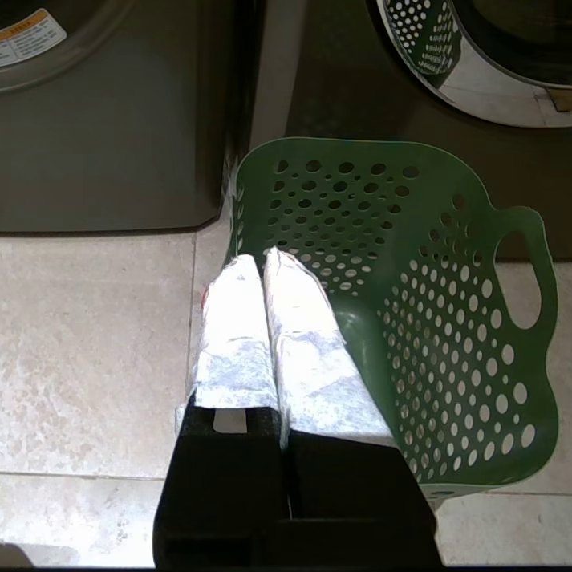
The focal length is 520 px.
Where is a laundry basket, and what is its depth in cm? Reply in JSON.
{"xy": [375, 207], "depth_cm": 66.2}
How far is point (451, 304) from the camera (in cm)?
60.5
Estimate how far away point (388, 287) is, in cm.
75.0
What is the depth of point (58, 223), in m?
0.837
